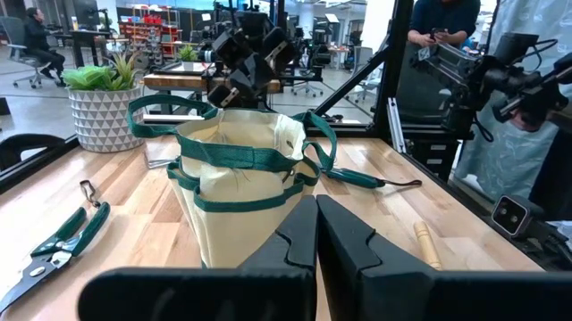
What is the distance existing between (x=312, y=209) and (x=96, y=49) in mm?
5979

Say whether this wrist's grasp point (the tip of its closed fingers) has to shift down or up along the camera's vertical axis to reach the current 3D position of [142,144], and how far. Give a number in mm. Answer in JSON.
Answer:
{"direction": "up", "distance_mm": 60}

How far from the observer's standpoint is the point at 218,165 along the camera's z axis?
182 millimetres

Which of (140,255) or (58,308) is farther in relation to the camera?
(140,255)

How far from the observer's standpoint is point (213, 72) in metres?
1.773

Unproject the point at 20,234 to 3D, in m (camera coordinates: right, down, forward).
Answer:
(-0.330, 0.089, 0.354)

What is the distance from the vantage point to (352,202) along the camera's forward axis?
18.72 inches

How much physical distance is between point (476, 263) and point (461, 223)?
0.094 meters

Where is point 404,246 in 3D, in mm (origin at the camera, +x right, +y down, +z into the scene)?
(153, 110, 378)

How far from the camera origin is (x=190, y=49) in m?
1.927

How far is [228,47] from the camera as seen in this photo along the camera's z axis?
525mm

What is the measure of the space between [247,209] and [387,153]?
575 millimetres

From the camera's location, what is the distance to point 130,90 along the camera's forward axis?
59.2cm

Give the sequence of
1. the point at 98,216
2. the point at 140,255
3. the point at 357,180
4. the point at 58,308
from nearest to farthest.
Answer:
the point at 58,308
the point at 140,255
the point at 98,216
the point at 357,180

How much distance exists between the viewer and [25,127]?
3.156 metres

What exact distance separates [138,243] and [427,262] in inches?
13.69

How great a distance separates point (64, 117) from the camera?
141.03 inches

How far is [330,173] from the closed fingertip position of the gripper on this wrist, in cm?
45.1

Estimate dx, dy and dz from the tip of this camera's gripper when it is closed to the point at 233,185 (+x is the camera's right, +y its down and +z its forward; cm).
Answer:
(-4.4, -0.5, 7.3)

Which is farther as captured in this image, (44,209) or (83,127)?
(83,127)

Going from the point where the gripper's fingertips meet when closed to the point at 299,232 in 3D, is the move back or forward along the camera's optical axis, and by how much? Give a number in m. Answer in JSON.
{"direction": "back", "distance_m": 0.035}

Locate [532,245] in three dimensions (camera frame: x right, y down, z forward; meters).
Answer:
(0.328, 0.111, 0.384)

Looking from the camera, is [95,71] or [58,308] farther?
[95,71]

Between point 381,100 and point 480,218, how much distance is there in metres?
0.411

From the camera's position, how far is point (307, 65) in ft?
6.740

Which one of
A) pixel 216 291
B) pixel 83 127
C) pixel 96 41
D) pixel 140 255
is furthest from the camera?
pixel 96 41

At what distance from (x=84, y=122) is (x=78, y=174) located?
0.410 feet
